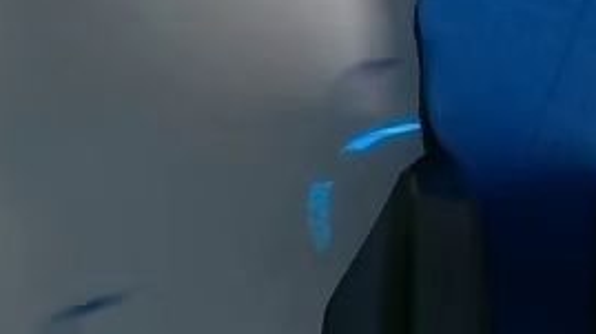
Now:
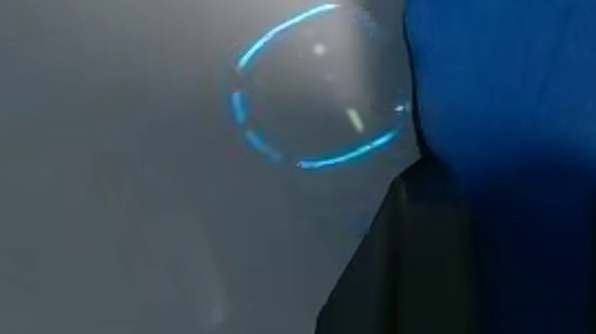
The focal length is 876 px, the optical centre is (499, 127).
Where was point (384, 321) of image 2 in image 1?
on the gripper
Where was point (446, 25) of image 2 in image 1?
moved
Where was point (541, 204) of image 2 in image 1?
moved
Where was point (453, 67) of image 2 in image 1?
moved
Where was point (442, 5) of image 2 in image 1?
moved
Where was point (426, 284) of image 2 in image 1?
on the gripper
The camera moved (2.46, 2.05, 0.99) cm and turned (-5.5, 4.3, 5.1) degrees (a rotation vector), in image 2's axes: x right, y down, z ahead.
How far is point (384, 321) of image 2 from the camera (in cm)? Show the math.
Match in image 1: it moves with the camera, so can't triangulate
Depth: about 9.1 cm
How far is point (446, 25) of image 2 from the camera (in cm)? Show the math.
Match in image 1: it moved, so can't triangulate
Depth: about 12.7 cm
